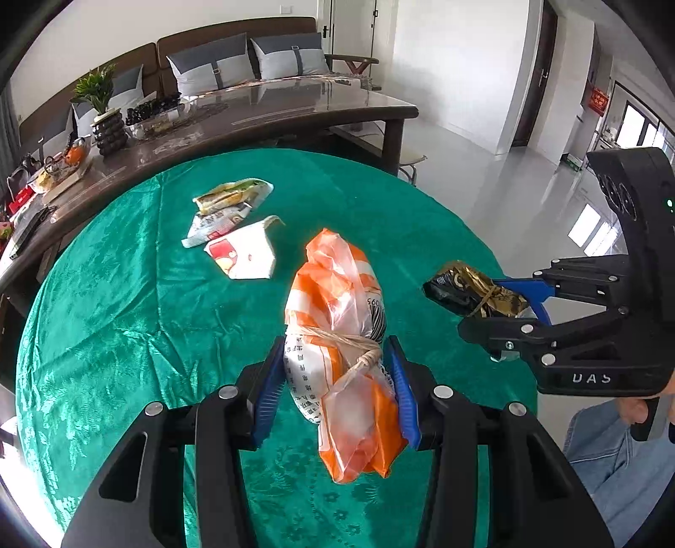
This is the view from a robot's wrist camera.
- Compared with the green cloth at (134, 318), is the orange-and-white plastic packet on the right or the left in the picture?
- right
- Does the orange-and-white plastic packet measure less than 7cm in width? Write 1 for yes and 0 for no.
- 1
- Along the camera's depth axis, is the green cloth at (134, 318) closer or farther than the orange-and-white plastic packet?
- farther
